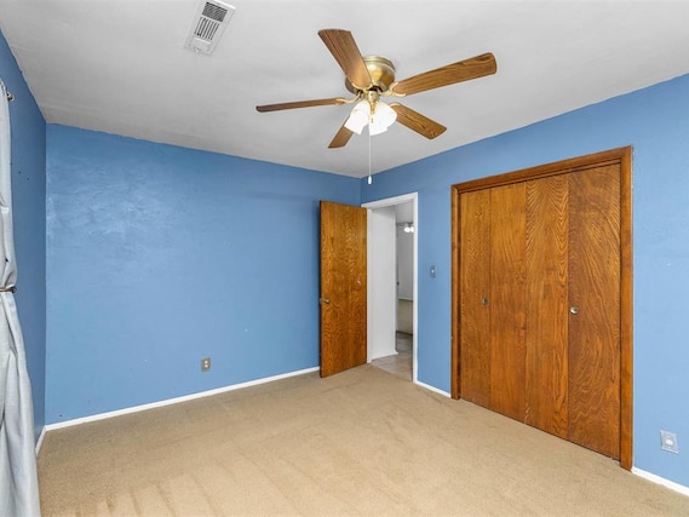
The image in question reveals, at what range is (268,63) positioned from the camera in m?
1.85

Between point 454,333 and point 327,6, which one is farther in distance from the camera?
point 454,333

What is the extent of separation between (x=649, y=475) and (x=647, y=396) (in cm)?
47

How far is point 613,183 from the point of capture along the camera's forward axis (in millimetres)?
2326

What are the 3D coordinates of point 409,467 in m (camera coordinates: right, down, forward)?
(0.42, 1.34, 2.20)

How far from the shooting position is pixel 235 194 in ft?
11.5

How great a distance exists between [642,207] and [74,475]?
3893 millimetres

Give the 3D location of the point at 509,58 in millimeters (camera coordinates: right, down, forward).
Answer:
(876, -1064, 1842)

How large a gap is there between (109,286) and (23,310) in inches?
34.1

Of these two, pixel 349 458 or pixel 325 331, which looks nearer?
pixel 349 458

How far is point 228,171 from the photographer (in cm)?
346

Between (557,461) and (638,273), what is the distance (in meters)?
1.33

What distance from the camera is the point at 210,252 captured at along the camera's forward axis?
334 centimetres

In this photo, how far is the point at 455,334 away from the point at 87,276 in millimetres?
3254

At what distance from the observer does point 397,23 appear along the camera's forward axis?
155 cm

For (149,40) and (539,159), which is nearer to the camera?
(149,40)

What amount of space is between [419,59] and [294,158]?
6.59 ft

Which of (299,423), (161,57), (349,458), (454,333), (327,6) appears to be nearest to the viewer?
(327,6)

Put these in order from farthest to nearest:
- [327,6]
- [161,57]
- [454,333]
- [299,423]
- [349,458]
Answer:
[454,333]
[299,423]
[349,458]
[161,57]
[327,6]

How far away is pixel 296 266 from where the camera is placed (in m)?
3.91

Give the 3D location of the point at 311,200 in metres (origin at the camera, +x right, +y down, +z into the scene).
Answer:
(-0.39, -0.69, 4.07)

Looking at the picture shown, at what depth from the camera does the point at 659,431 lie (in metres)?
2.10

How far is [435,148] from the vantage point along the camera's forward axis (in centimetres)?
331
